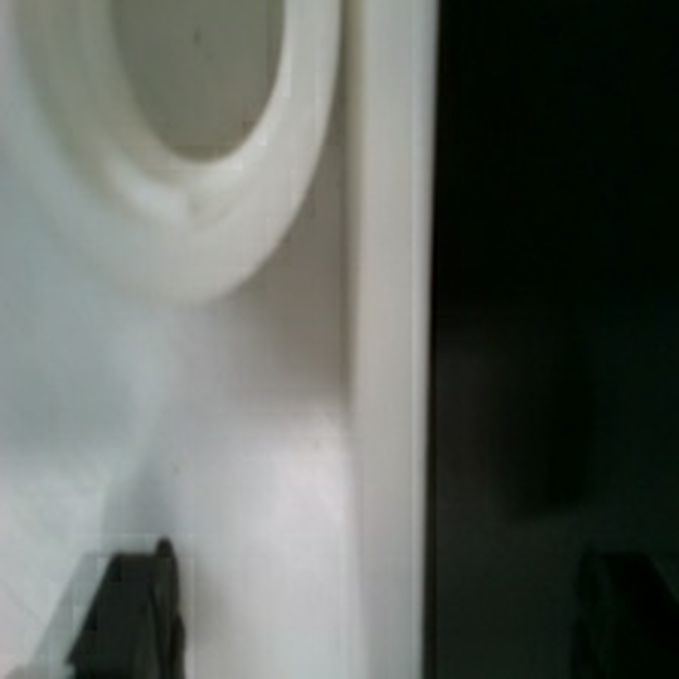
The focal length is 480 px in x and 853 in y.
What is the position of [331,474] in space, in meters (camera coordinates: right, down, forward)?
(-0.002, 0.013, 0.081)

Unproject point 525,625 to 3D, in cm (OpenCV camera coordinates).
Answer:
(3.4, 3.1, 9.0)

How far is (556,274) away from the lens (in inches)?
3.22

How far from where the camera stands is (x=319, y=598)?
8.6 centimetres

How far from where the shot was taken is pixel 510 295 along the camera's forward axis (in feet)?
0.268

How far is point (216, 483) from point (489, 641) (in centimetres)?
5.6

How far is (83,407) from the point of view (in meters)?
0.075

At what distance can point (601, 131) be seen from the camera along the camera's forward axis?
77 mm

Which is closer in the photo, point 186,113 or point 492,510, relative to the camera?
point 186,113

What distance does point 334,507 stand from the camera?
8.3 centimetres

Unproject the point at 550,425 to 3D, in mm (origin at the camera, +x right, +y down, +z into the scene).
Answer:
(36, 9, 84)

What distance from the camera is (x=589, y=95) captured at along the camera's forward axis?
0.076 metres

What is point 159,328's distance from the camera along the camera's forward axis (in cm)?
7.4

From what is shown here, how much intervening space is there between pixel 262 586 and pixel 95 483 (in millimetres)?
29

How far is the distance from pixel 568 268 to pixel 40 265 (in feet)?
0.273

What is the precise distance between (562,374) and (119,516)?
77 mm

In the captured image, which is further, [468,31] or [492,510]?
[492,510]

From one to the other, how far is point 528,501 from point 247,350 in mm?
51

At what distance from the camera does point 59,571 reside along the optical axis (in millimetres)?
81

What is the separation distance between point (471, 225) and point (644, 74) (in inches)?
1.22
